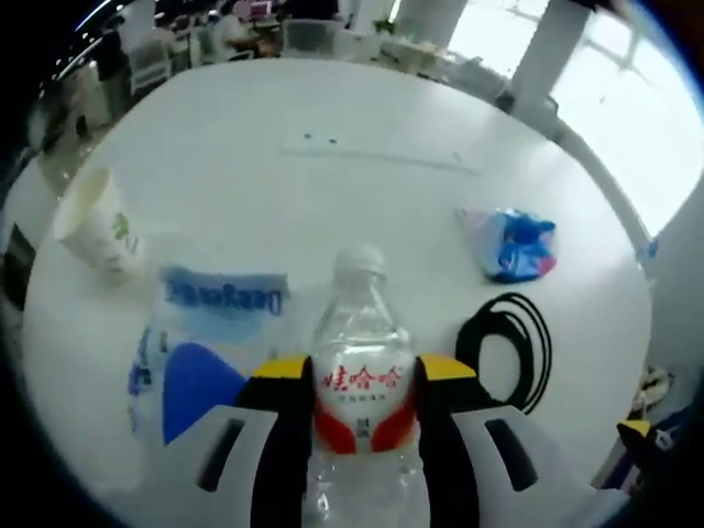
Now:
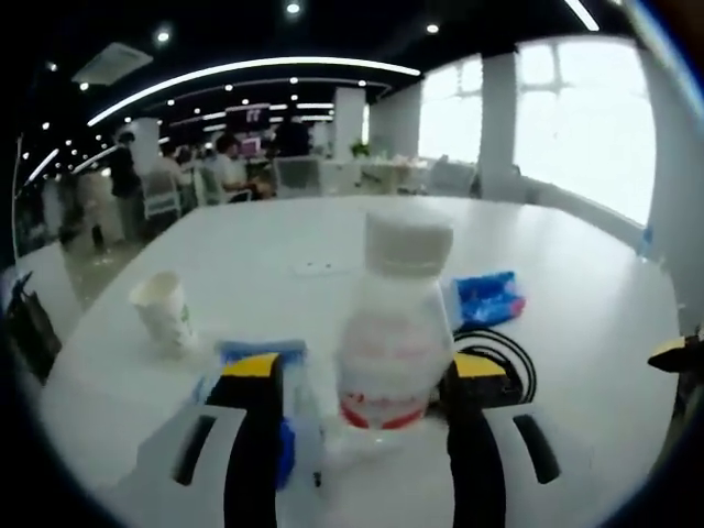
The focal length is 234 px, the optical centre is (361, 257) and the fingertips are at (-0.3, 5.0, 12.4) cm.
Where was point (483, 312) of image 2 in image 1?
[517, 263]
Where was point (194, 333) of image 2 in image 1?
[138, 246]
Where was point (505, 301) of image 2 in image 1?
[536, 254]
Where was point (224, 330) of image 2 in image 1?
[179, 236]
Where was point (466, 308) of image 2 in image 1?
[504, 252]
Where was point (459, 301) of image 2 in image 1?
[499, 241]
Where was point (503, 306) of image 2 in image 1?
[534, 259]
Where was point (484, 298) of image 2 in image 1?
[520, 244]
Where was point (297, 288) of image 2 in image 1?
[284, 170]
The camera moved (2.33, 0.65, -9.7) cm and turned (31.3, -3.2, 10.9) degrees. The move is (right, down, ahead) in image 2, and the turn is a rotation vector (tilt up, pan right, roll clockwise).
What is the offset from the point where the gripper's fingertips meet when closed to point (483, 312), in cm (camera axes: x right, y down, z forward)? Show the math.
Same point in image 1: (517, 263)
Lens distortion: too large to triangulate
Estimated depth ≈ 26.7 cm
Right of the camera ≈ 15.8 cm
Down from the camera ≈ 7.2 cm
From the fingertips = (right, down, depth) - fingertips = (15.8, 7.2, 26.7) - (-0.3, 5.0, 12.4) = (16.1, 2.2, 14.3) cm
Would the fingertips close on that exact spot? no
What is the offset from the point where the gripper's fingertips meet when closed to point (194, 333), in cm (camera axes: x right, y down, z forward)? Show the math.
Same point in image 1: (138, 246)
Lens distortion: too large to triangulate
Estimated depth ≈ 21.4 cm
Right of the camera ≈ -19.8 cm
Down from the camera ≈ 9.1 cm
From the fingertips = (right, down, depth) - fingertips = (-19.8, 9.1, 21.4) - (-0.3, 5.0, 12.4) = (-19.5, 4.1, 9.0) cm
Would the fingertips close on that exact spot? no
